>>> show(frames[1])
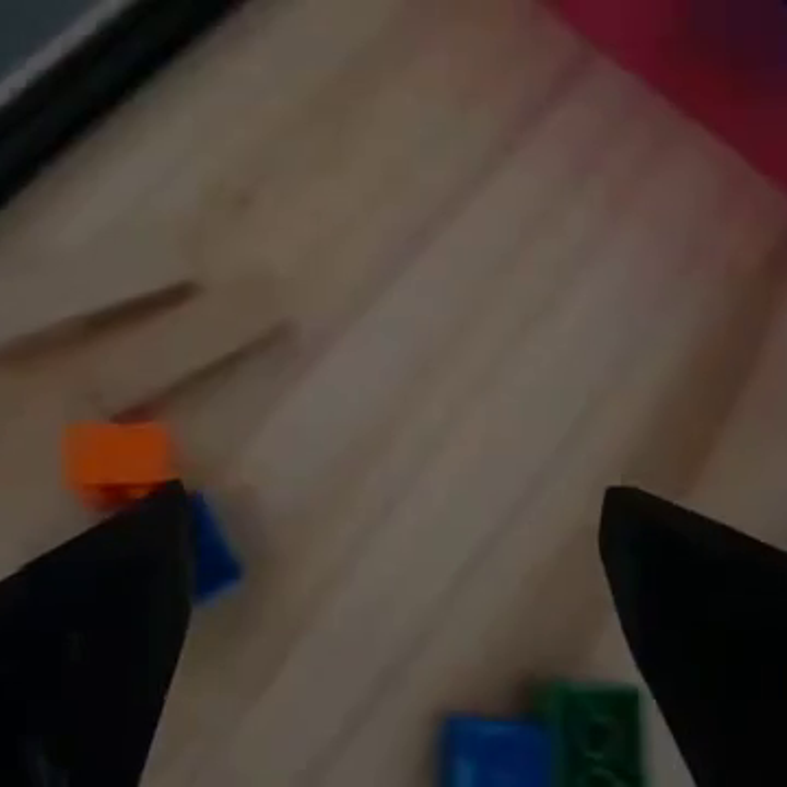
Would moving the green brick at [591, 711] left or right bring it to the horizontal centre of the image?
left
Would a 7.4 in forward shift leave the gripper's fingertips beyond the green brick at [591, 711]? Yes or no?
yes
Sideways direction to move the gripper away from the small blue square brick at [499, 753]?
left
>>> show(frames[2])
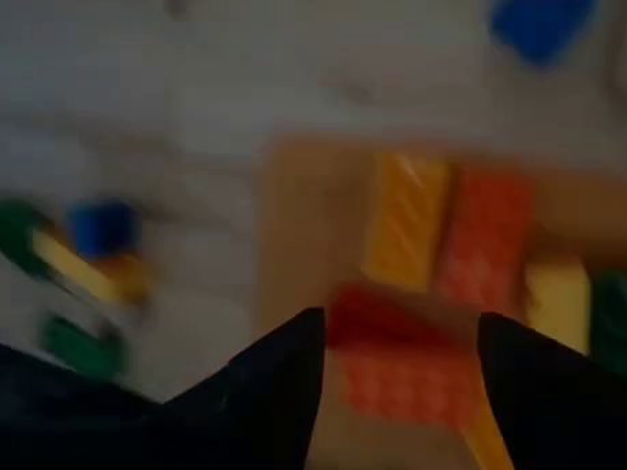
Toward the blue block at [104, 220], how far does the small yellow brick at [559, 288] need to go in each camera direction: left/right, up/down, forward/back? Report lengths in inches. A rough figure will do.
left by 10, then up by 1, then forward by 4
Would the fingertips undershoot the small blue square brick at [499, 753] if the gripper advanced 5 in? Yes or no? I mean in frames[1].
no
